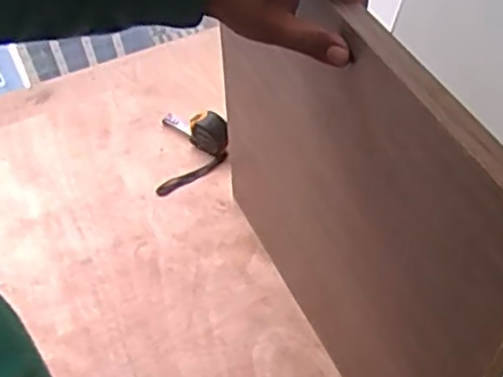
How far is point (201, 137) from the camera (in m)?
0.930
